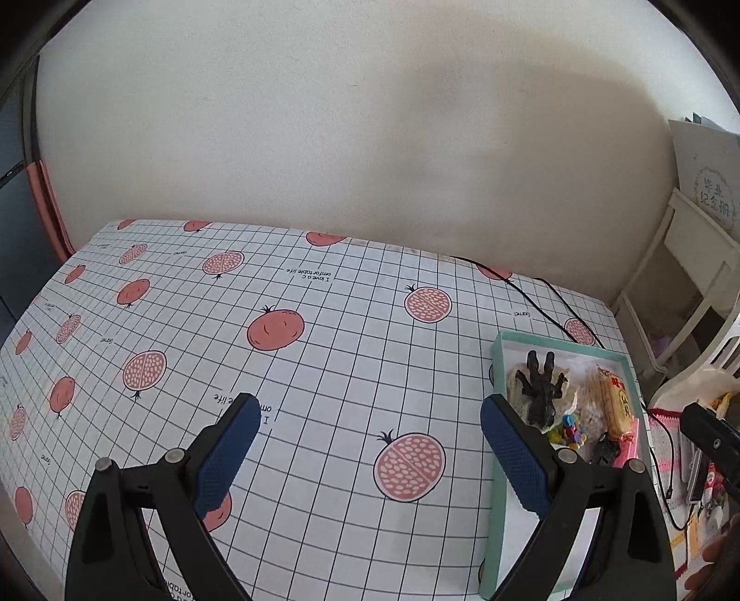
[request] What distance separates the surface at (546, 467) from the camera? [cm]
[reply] 6.1
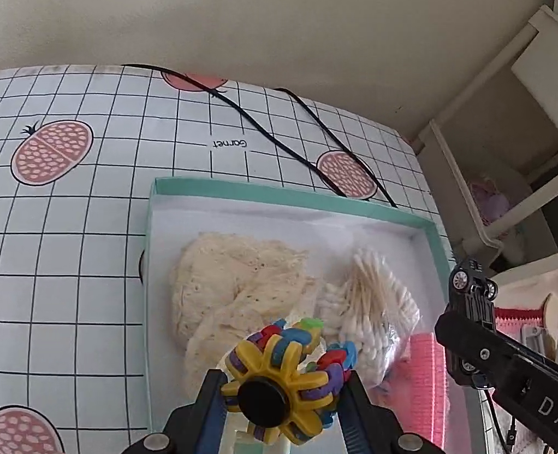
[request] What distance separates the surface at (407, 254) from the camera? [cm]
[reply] 28.1
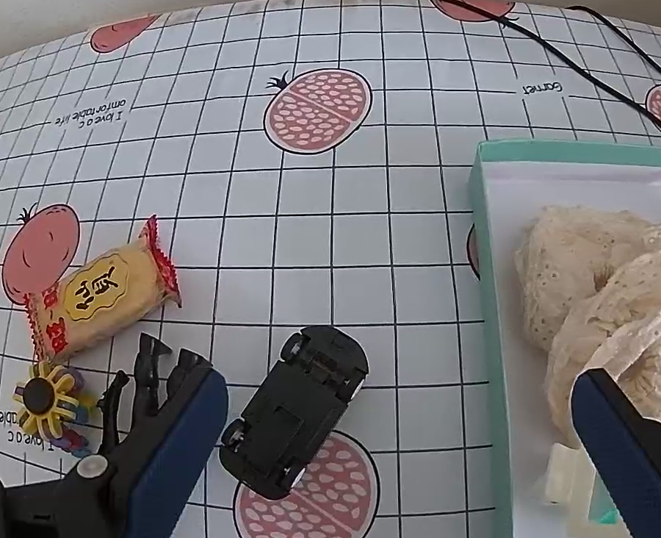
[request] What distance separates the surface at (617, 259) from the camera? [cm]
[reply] 17.2
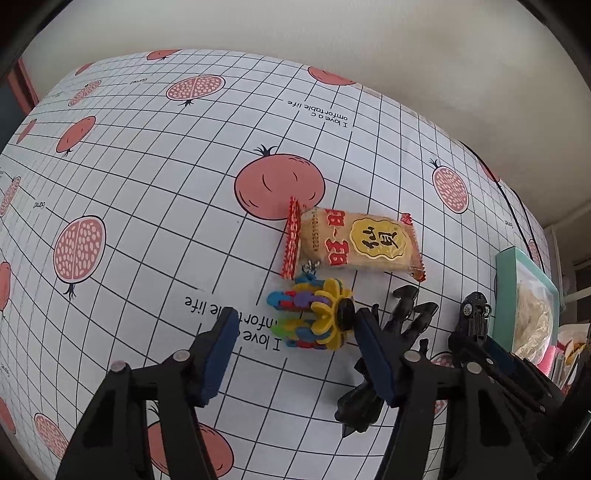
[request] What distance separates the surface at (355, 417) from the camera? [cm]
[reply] 10.5
